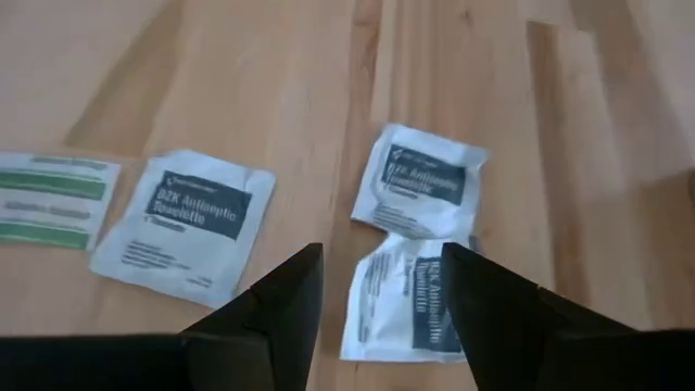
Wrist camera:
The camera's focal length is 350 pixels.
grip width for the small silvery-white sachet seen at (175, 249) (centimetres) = 4.9
